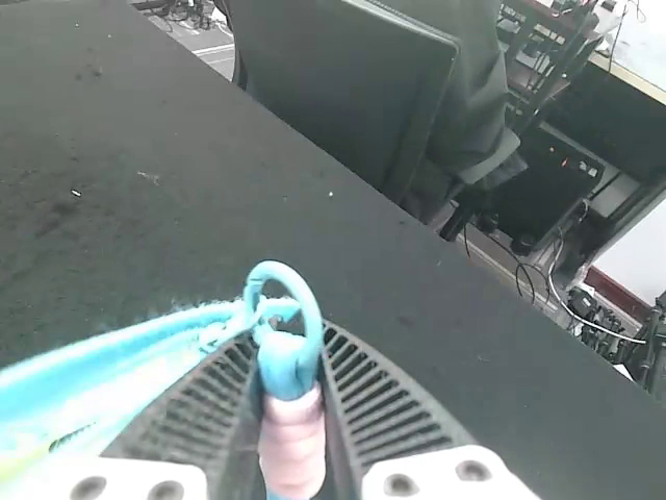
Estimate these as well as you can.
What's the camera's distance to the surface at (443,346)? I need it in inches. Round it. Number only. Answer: 16
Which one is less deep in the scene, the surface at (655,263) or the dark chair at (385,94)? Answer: dark chair at (385,94)
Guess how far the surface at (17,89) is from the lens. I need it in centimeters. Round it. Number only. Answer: 48
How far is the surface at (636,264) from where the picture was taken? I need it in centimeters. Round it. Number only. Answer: 138
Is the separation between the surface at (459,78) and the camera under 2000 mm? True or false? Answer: true
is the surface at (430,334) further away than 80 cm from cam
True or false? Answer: false
